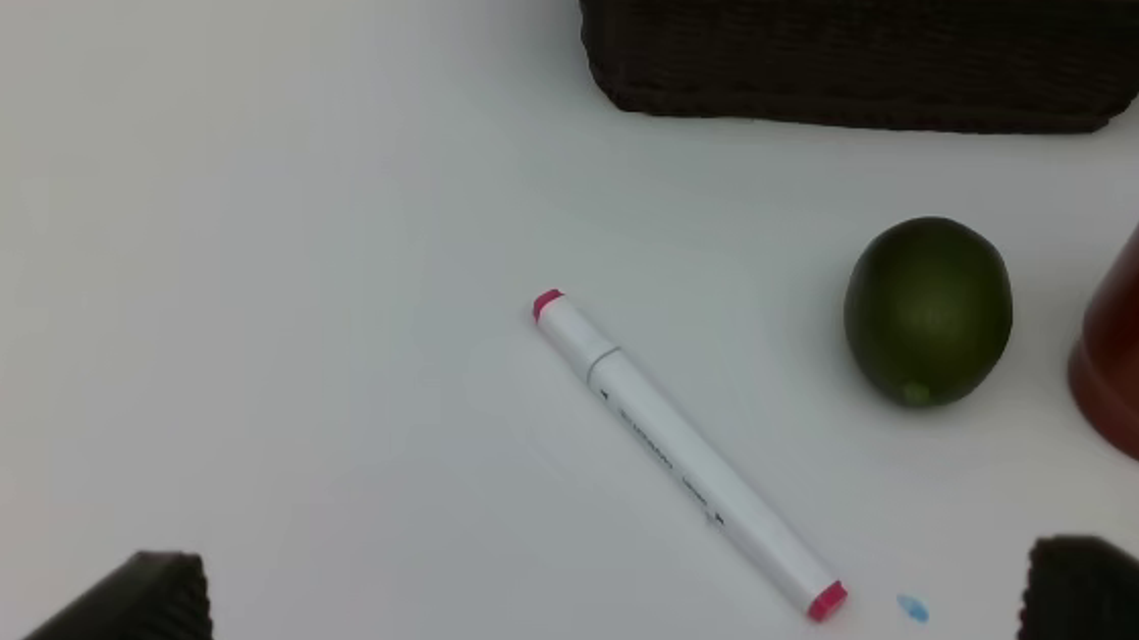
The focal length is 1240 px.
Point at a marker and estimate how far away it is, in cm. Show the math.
Pixel: (730, 504)
Edge pixels: (538, 299), (832, 612)
Span in the image = √((832 − 538)² + (612 − 299)²) = 429 px
Physical span ≈ 15.8 cm
Distance from the camera = focal length × physical span ÷ span in the image = 1240 × 15.8 ÷ 429 = 45.7 cm
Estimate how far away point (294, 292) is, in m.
0.482
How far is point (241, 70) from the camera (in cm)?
55.6
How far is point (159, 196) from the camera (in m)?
0.504
